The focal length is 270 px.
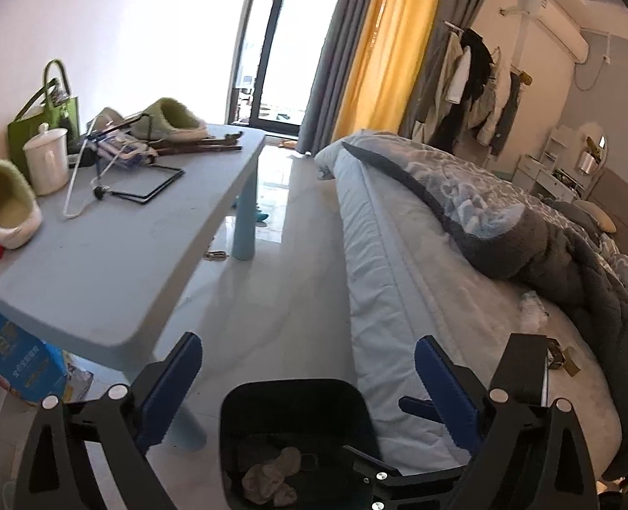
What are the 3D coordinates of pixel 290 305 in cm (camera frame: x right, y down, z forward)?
(-7.3, 15.9, 84.7)

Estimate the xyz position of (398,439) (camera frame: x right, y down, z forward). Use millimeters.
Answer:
(115, 245, 290)

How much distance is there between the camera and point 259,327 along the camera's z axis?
755mm

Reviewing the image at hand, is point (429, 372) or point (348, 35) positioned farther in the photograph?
point (348, 35)

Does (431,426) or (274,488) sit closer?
(431,426)

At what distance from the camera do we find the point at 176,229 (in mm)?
316

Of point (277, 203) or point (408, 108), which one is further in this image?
point (408, 108)

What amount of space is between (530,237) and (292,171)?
4.893ft

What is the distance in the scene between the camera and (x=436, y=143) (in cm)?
164.7

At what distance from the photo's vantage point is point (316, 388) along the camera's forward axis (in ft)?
1.274

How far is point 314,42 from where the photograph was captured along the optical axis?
5.420ft

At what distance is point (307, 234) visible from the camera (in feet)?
3.828

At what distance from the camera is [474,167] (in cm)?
106.2

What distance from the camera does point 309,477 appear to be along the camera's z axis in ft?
1.474

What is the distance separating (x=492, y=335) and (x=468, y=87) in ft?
5.880

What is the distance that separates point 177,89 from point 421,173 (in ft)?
3.877

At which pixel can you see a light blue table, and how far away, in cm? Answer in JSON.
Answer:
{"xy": [100, 268], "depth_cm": 23.4}

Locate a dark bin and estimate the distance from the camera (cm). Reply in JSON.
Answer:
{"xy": [295, 403], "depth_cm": 42.1}

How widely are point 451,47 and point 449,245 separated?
160.8 centimetres

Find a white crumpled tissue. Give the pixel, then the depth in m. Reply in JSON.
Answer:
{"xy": [535, 310], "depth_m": 0.328}

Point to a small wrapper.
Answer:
(563, 358)
